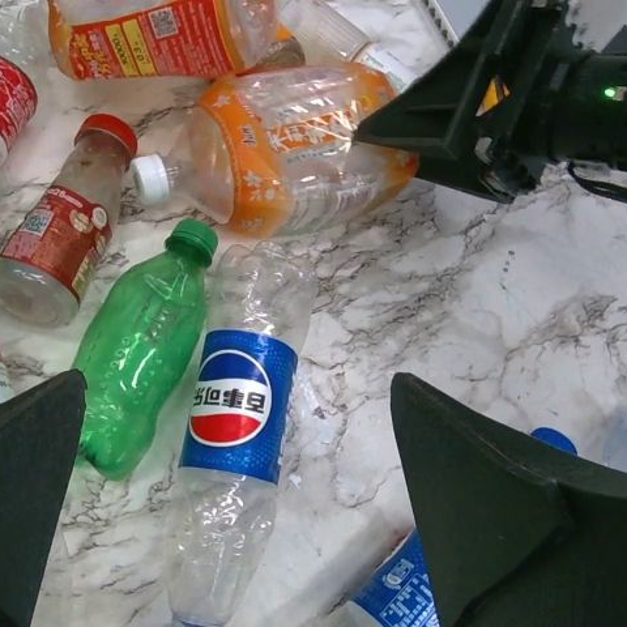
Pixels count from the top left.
From the camera, which is not to the right of the other, the blue-capped Pepsi bottle near 263,293 or the blue-labelled bottle near 396,600?
The blue-capped Pepsi bottle.

Would the blue-capped Pepsi bottle near 263,293 have to move rightward in the image to sit directly above or below the blue-labelled bottle near 396,600?
Yes.

Does a band rising from the image's bottom edge touch the blue-labelled bottle near 396,600 before it touches the blue-capped Pepsi bottle near 263,293?
Yes.

